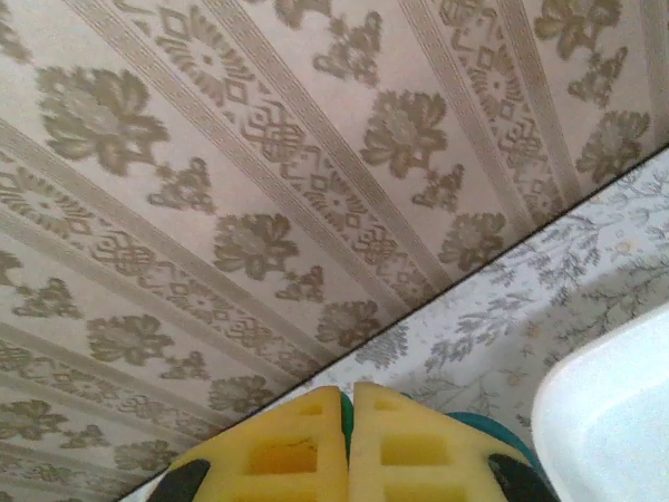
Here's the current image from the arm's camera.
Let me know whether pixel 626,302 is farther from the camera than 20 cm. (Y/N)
Y
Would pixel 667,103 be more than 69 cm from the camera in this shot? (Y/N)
N
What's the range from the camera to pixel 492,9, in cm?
26.7 cm
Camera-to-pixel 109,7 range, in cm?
21.9 cm
